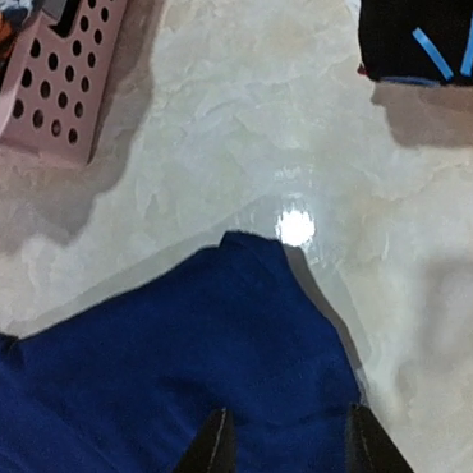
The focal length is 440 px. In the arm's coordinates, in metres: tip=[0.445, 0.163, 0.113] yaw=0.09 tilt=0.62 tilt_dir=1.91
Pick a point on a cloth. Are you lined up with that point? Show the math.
Cloth: at (468, 7)
Spot straight below the gripper: (325, 356)
Gap right in the picture ≈ 0.057 m
Gap up in the picture ≈ 0.114 m
Picture right, in the arm's axes = (cos(yaw), sin(yaw)) = (cos(0.09), sin(0.09)) = (0.996, 0.090)
Picture up, in the arm's axes = (-sin(yaw), cos(yaw)) = (-0.090, 0.996)
Move = gap right × picture right + gap up × picture up = 0.057 × (0.996, 0.090) + 0.114 × (-0.090, 0.996) = (0.047, 0.119) m
Target = tip + move = (0.445, 0.163) + (0.047, 0.119) = (0.492, 0.282) m
Distance to move = √(0.047² + 0.119²) = 0.128 m
Lined up (within 0.02 m)? 0.128 ≥ 0.02, so no
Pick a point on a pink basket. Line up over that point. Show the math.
Pink basket: at (47, 109)
Spot straight below the gripper: (325, 356)
Gap right in the picture ≈ -0.124 m
Gap up in the picture ≈ 0.114 m
Picture right, in the arm's axes = (cos(yaw), sin(yaw)) = (cos(0.09), sin(0.09)) = (0.996, 0.090)
Picture up, in the arm's axes = (-sin(yaw), cos(yaw)) = (-0.090, 0.996)
Move = gap right × picture right + gap up × picture up = -0.124 × (0.996, 0.090) + 0.114 × (-0.090, 0.996) = (-0.134, 0.102) m
Target = tip + move = (0.445, 0.163) + (-0.134, 0.102) = (0.311, 0.265) m
Distance to move = √((-0.134)² + 0.102²) = 0.168 m
Lined up before the move (within 0.02 m)? 0.168 ≥ 0.02, so no
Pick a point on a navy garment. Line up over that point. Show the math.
Navy garment: at (82, 412)
Spot straight below the gripper: (325, 356)
Gap right in the picture ≈ -0.136 m
Gap up in the picture ≈ -0.043 m
Picture right, in the arm's axes = (cos(yaw), sin(yaw)) = (cos(0.09), sin(0.09)) = (0.996, 0.090)
Picture up, in the arm's axes = (-sin(yaw), cos(yaw)) = (-0.090, 0.996)
Move = gap right × picture right + gap up × picture up = -0.136 × (0.996, 0.090) + (-0.043) × (-0.090, 0.996) = (-0.132, -0.055) m
Target = tip + move = (0.445, 0.163) + (-0.132, -0.055) = (0.313, 0.108) m
Distance to move = √((-0.132)² + (-0.055)²) = 0.143 m
Lined up before the move (within 0.02 m)? 0.143 ≥ 0.02, so no
